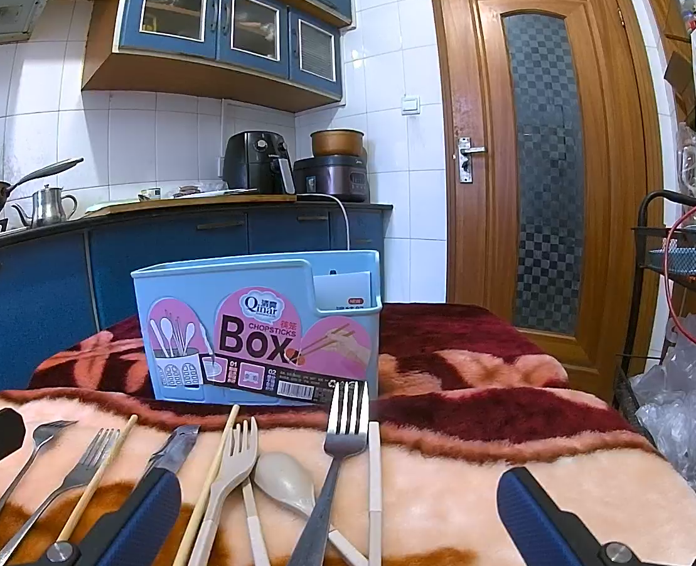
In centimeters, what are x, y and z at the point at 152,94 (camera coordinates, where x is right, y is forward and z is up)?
(-72.3, 122.4, 76.6)

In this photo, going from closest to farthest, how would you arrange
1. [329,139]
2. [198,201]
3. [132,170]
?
[198,201] → [132,170] → [329,139]

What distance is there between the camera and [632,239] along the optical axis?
109.9 cm

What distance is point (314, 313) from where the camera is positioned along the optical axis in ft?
0.850

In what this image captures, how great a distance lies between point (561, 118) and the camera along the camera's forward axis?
1.168 m

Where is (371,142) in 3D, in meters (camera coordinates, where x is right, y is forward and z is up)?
(0.106, 1.666, 0.642)

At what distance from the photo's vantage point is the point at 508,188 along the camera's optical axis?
130.0 centimetres

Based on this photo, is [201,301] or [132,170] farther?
[132,170]

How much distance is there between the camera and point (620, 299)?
1142 mm

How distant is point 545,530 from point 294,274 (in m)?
0.214

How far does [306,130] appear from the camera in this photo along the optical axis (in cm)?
184.8

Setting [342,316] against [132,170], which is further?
[132,170]

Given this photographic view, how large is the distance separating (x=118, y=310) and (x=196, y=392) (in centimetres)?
61.7

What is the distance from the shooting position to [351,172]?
1.534 metres

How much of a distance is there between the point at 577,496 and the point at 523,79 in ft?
4.865

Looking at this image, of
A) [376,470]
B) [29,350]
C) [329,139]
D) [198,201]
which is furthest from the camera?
[329,139]

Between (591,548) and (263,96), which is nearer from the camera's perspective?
(591,548)

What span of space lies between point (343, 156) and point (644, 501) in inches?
59.86

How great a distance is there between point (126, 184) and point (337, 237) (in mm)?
797

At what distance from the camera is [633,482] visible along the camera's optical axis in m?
0.150

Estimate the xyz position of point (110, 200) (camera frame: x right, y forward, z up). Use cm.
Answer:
(-80.9, 114.1, 32.6)

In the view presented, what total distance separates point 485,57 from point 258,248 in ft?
3.669

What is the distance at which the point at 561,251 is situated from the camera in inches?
49.11
